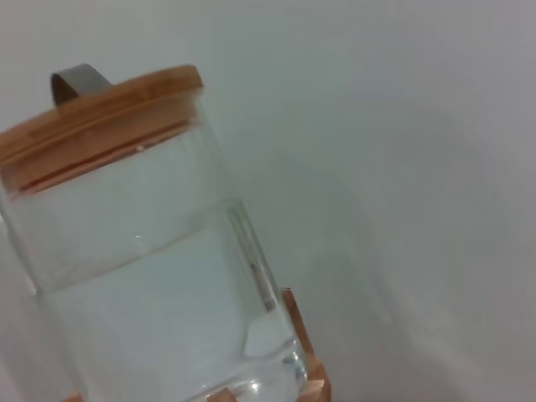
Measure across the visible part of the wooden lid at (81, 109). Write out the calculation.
Real span ≈ 1.8 cm
Edges: (77, 98), (90, 129)
Span in the image = sqrt((90 - 77)^2 + (129 - 98)^2) = 34 px
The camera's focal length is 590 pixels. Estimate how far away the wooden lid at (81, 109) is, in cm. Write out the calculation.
Depth = focal length * real span / span in the image = 590 * 1.8 / 34 = 31.2 cm
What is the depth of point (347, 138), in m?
0.470
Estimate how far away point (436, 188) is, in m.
0.432
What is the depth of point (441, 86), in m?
0.404
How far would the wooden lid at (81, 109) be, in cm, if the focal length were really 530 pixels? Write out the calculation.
Depth = focal length * real span / span in the image = 530 * 1.8 / 34 = 28.1 cm
